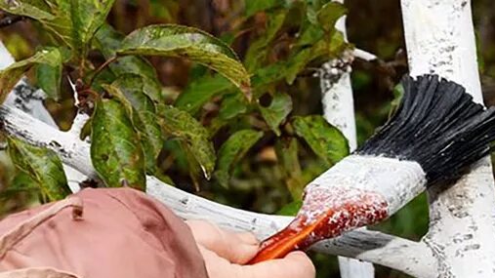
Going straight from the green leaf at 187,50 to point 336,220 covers 0.13 m.
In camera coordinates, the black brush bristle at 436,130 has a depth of 1.13 m.
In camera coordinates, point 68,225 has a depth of 0.97 m.
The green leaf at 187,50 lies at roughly 1.07 m from the camera.
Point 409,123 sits 1.15 m from the camera.
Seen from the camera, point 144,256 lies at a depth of 0.96 m.
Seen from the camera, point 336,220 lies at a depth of 1.08 m.
